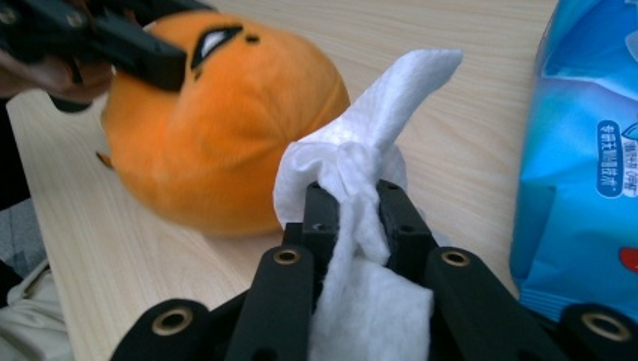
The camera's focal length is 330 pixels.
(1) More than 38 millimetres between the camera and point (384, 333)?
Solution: yes
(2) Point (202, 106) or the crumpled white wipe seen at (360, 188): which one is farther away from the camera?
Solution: point (202, 106)
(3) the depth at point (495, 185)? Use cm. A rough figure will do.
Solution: approximately 18 centimetres
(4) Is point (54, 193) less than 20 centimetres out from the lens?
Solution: no
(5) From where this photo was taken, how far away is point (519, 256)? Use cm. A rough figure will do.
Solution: approximately 13 centimetres
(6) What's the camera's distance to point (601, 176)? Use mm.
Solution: approximately 105 millimetres
